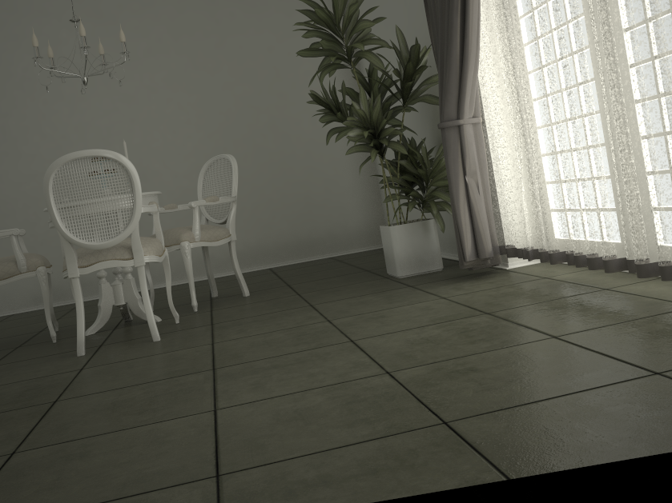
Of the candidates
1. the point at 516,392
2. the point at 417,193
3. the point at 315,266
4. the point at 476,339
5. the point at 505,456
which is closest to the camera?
the point at 505,456

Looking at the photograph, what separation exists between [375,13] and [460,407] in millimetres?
5011

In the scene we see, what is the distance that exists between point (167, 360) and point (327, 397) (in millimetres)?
1260

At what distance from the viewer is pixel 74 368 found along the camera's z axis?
3479 millimetres

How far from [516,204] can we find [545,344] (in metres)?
1.60

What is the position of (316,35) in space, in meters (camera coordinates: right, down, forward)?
(-0.13, -1.41, 4.51)

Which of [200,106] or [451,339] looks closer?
[451,339]

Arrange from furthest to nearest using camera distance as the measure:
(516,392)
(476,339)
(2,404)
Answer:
(2,404)
(476,339)
(516,392)

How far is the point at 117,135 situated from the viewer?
6808 mm

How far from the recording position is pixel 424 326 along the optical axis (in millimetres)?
3089

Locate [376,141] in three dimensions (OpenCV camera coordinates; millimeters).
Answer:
(261, -715, 4570)

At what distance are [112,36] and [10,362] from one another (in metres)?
3.90

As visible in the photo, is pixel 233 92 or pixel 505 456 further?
pixel 233 92

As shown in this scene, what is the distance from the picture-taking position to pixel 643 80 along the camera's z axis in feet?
8.61

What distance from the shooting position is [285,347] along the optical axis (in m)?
3.14

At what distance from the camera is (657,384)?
6.17 feet

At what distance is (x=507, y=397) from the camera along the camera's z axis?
1980mm

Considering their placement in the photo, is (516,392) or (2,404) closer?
(516,392)

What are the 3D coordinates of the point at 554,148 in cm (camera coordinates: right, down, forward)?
(106, -50, 340)

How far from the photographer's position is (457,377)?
2.25 metres

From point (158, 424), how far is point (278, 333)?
1.26 meters

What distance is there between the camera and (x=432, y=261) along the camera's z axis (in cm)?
479

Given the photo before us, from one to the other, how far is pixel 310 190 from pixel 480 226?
10.8 feet
